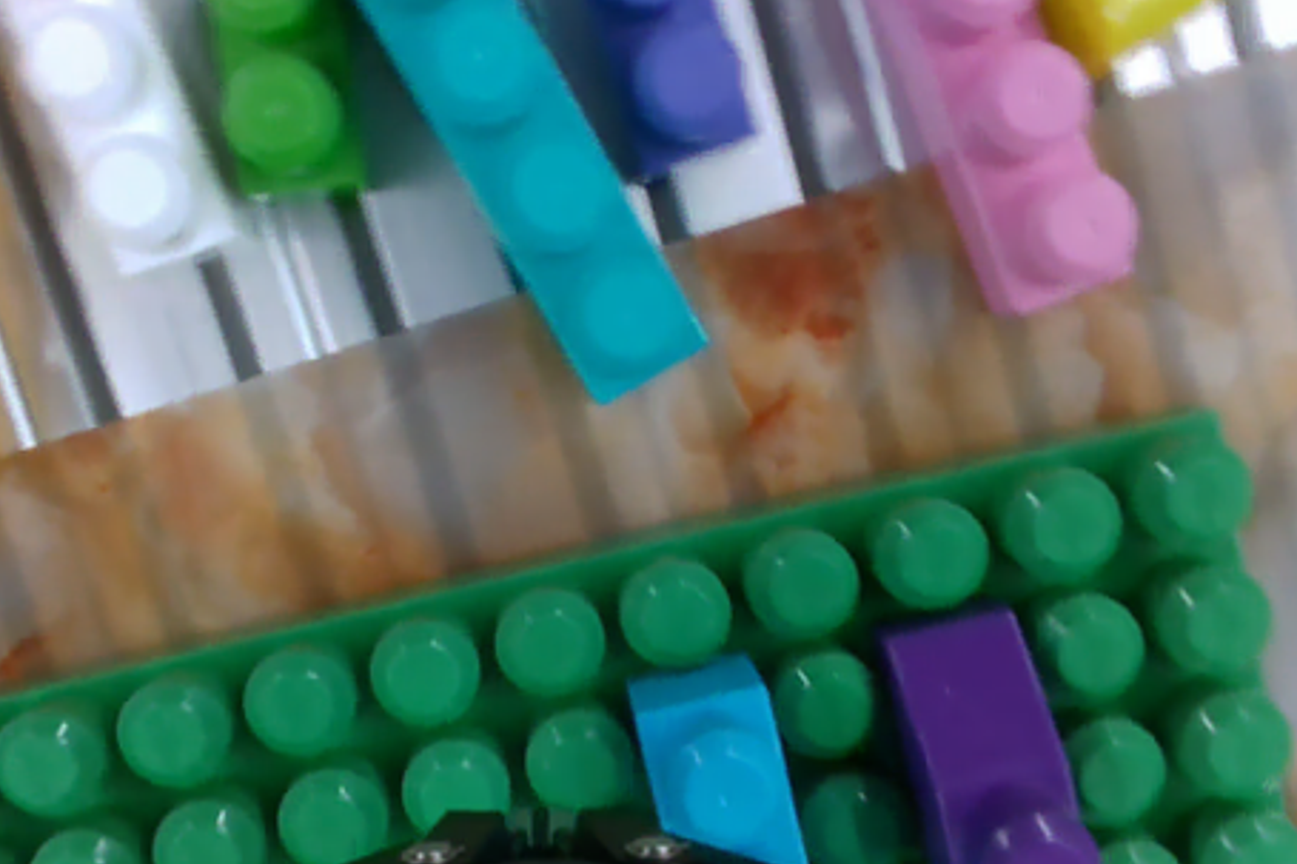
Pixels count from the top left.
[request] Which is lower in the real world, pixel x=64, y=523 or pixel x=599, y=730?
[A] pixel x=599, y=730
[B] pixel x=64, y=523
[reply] B
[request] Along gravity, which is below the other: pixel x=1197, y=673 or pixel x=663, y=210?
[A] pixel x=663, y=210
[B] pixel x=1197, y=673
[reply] A
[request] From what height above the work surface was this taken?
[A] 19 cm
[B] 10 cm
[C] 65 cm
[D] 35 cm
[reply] D
